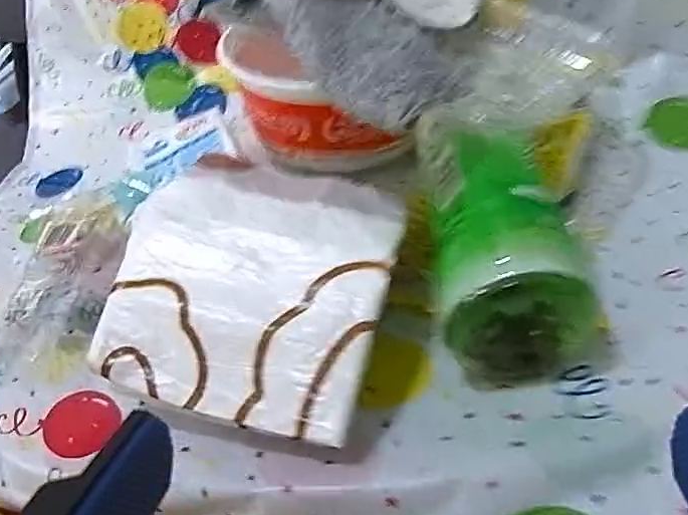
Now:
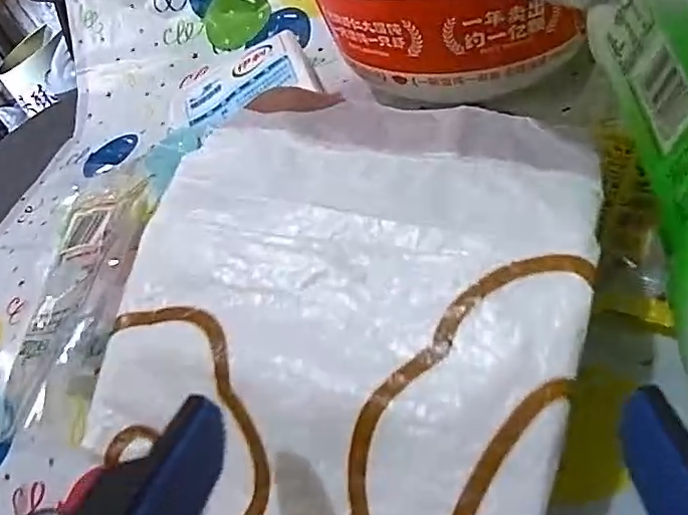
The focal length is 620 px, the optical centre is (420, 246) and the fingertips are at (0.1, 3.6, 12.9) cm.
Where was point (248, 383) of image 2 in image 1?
[199, 320]
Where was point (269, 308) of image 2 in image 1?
[211, 280]
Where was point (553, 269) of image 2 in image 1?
[368, 268]
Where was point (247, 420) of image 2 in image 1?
[197, 340]
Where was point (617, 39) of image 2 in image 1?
[429, 143]
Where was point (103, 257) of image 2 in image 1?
[77, 256]
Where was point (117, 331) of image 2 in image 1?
[113, 292]
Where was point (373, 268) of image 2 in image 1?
[271, 262]
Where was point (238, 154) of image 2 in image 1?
[190, 193]
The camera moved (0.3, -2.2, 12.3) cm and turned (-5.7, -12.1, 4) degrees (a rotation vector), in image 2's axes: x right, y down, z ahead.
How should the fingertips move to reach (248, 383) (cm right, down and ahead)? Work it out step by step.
Same point in image 1: (199, 320)
Lens distortion: small
With the camera's turn undone = (199, 320) rotated by (5.7, 12.1, -4) degrees = (342, 266)
Shift in y = 266 - 383 = -117 px
Pixels from centre = 266 - 246 = 20 px
Depth = (focal length · move down - pixels from centre · move ahead) / shift = (620 · (-2.2) - 20 · 12.3) / (-117) = (-1364 - 246) / (-117) = -1610 / (-117) = 13.8 cm
Right of the camera ≈ -4.0 cm
Down from the camera ≈ 3.2 cm
From the fingertips = (right, down, depth) - fingertips = (-4.0, 3.2, 13.8) - (0.1, 3.6, 12.9) = (-4.1, -0.4, 0.9) cm
Between the fingers? maybe
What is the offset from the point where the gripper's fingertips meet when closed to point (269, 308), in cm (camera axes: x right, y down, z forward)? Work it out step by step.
Same point in image 1: (211, 280)
Lens distortion: too large to triangulate
Depth ≈ 14.6 cm
Right of the camera = (x - centre x) · depth / focal length = (269 - 420) · 14.6 / 620 = -3.6 cm
Down from the camera = (y - centre y) · depth / focal length = (308 - 246) · 14.6 / 620 = 1.5 cm
From the fingertips = (right, down, depth) - fingertips = (-3.6, 1.5, 14.6) - (0.1, 3.6, 12.9) = (-3.7, -2.1, 1.7) cm
Between the fingers? no
